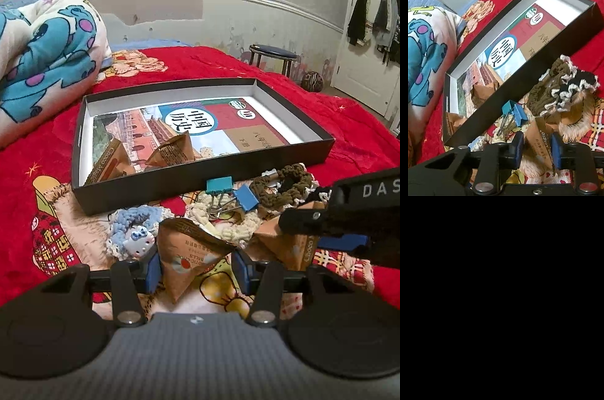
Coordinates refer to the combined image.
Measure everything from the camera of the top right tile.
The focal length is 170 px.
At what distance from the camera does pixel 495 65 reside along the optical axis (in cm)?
33.9

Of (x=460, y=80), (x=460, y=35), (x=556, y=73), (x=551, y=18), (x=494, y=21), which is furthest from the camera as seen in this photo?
(x=460, y=35)

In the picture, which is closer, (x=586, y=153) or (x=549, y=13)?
(x=586, y=153)

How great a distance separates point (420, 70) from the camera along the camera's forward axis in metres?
0.48

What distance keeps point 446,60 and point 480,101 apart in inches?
11.76

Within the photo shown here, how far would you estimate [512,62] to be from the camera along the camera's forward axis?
0.30 metres

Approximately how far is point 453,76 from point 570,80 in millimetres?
347

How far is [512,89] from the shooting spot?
23.7 cm

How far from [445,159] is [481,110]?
0.17 m

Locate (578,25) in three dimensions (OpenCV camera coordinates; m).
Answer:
(0.086, -0.089, 0.189)

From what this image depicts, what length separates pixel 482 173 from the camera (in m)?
0.07

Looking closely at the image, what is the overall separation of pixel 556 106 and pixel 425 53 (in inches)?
17.15

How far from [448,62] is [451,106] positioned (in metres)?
0.19

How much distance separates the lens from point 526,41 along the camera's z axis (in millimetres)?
299

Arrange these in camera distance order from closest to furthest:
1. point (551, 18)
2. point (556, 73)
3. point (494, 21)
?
point (556, 73) → point (551, 18) → point (494, 21)

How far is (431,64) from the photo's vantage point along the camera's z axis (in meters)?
0.48

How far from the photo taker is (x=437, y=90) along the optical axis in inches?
19.58

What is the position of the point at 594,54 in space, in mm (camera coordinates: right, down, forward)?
(105, -53, 190)

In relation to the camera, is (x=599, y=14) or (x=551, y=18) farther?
(x=551, y=18)

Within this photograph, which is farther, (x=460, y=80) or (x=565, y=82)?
(x=460, y=80)

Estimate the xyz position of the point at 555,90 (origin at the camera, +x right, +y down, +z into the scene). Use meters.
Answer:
(0.049, -0.007, 0.171)

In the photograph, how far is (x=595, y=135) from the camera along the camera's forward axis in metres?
0.15

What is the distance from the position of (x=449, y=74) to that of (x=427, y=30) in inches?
6.53
